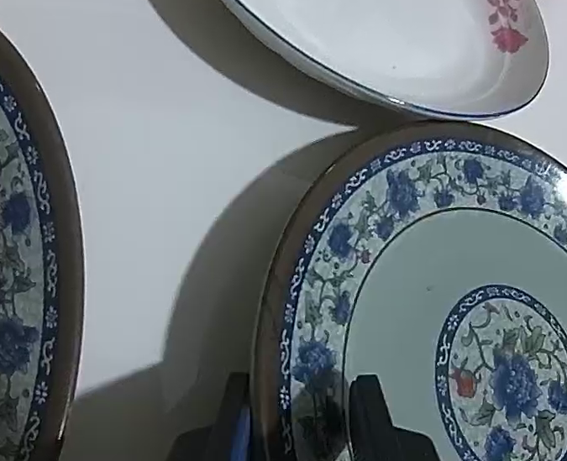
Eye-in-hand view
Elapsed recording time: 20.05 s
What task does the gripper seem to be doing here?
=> It seems to be reaching for or handling a plate among the dishes on a white surface.
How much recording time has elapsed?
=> The elapsed recording time is 20.05 s.
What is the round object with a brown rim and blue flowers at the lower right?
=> A decorated plate.
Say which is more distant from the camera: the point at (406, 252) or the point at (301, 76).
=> The point at (301, 76)
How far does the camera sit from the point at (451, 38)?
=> About 21.5 cm
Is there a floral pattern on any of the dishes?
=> Yes, there is.
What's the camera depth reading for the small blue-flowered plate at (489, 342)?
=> About 16.4 cm
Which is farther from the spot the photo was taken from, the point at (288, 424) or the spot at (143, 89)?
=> The spot at (143, 89)
